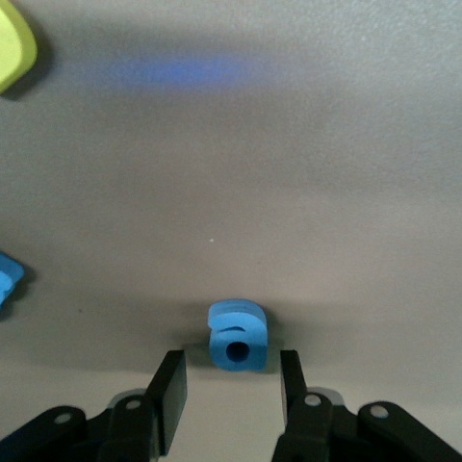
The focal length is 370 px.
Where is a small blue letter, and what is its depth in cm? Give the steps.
Position in the image: (237, 321)
Endpoints: (211, 335), (267, 335)
Size in pixels = 267 - 211 = 56 px
Actual size ≈ 2.2 cm
Distance = focal length × actual size / size in pixels = 370 × 2.2 / 56 = 14.5 cm
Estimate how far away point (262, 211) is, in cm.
12.9
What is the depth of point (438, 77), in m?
0.110
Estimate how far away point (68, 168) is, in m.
0.119
